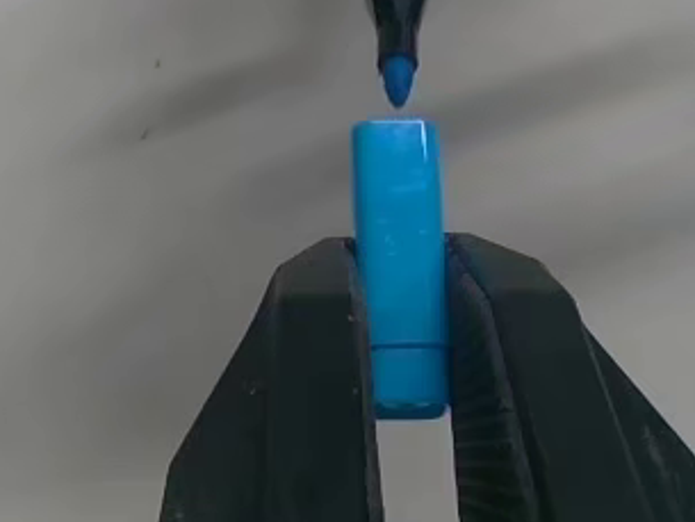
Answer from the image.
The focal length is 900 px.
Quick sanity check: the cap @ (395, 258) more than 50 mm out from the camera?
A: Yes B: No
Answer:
A
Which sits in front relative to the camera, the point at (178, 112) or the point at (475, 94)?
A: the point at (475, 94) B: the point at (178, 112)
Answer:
A
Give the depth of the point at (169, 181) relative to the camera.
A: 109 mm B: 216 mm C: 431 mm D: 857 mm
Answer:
B
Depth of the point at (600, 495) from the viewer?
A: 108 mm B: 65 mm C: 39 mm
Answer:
B
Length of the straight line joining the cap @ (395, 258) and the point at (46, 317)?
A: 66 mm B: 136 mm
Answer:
B
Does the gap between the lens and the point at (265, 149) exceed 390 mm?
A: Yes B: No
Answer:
B
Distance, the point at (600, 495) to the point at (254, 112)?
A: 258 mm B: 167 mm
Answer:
B
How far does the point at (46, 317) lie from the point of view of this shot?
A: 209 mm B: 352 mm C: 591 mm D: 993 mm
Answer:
A
